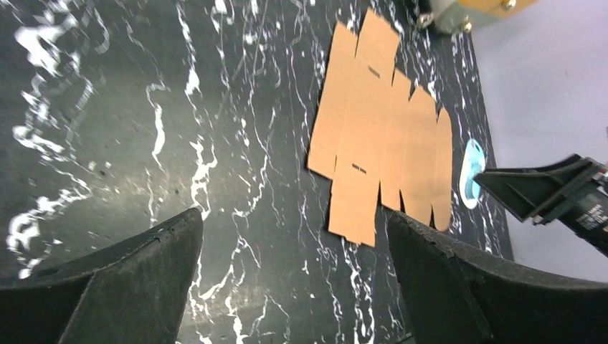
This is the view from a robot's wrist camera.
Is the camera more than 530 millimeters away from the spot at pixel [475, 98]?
Yep.
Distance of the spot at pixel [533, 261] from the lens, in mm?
Depth: 710 millimeters.
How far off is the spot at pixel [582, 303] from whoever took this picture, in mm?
About 48 millimeters from the camera.
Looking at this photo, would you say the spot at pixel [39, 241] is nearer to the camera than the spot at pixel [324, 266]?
Yep.
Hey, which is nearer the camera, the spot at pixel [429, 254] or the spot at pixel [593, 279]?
Going with the spot at pixel [429, 254].
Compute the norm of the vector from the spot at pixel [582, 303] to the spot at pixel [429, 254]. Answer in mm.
Best guess: 52 millimeters.
